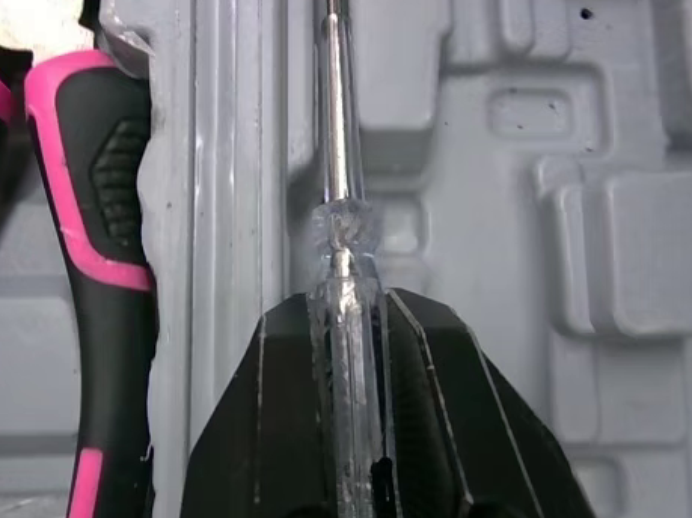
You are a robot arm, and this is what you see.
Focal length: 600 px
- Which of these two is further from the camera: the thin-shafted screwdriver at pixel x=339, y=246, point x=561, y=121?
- Point x=561, y=121
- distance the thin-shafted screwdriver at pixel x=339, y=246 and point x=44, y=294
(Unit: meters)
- 0.059 m
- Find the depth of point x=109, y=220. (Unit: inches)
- 4.0 in
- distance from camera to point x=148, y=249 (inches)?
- 3.9 in
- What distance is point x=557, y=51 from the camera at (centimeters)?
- 12.7 cm
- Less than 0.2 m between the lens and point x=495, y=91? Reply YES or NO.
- YES
